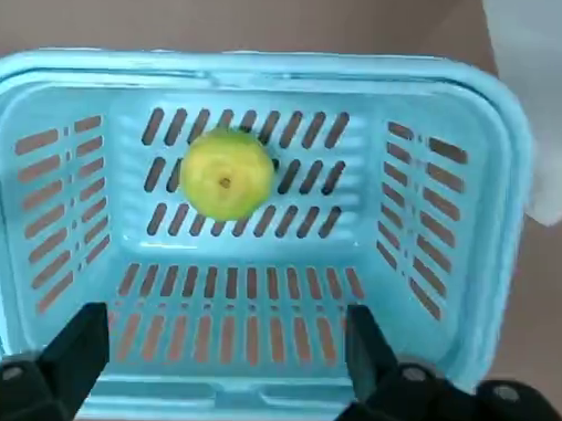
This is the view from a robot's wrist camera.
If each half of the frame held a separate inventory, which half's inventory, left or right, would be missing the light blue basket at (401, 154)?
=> Left.
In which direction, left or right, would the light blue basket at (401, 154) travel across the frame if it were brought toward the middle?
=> Left.
